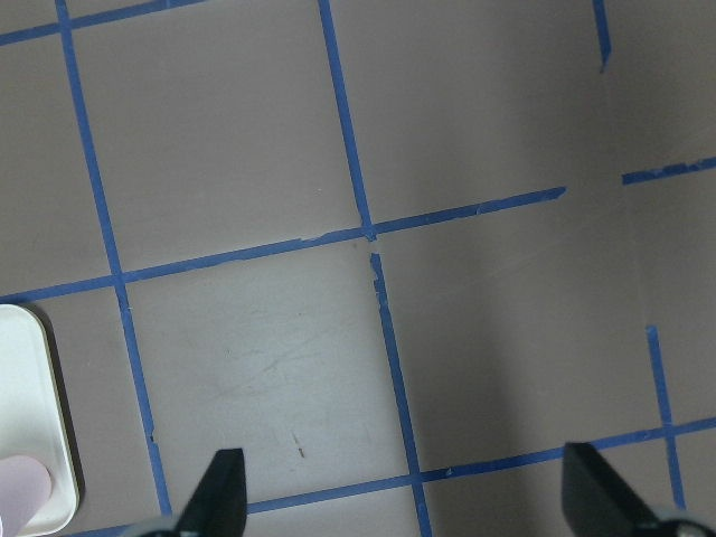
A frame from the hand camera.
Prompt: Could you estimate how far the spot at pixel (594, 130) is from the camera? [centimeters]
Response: 47.7

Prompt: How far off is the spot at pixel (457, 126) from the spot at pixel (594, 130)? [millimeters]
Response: 126

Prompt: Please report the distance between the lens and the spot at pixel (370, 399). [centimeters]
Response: 49.1

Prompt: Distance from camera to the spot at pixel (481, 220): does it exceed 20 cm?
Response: Yes.

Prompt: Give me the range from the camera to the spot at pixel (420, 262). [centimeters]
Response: 48.5

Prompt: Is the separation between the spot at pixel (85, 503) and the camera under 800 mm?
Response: Yes.

